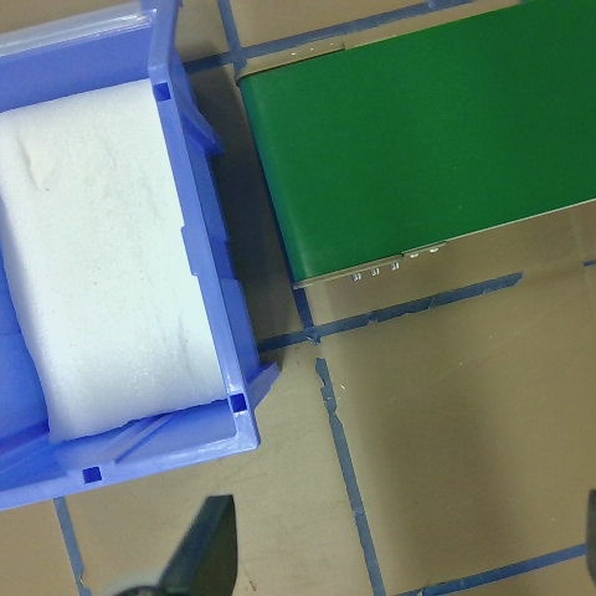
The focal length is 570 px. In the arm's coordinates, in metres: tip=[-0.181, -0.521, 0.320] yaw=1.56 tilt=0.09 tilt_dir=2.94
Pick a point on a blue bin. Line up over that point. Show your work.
Blue bin: at (123, 44)
Going straight down, the gripper lands at: (370, 361)
Error right in the image ~ -0.177 m
Error up in the image ~ 0.237 m
Image right, in the arm's axes = (cos(yaw), sin(yaw)) = (cos(1.56), sin(1.56)) = (0.011, 1.000)
Image up, in the arm's axes = (-sin(yaw), cos(yaw)) = (-1.000, 0.011)
Move = error right * image right + error up * image up = -0.177 * (0.011, 1.000) + 0.237 * (-1.000, 0.011) = (-0.239, -0.174) m
Goal = tip + move = (-0.181, -0.521) + (-0.239, -0.174) = (-0.420, -0.695) m
Length of the move = sqrt((-0.239)**2 + (-0.174)**2) = 0.296 m
Lined up to begin with (within 0.02 m)? 0.296 >= 0.02, so no
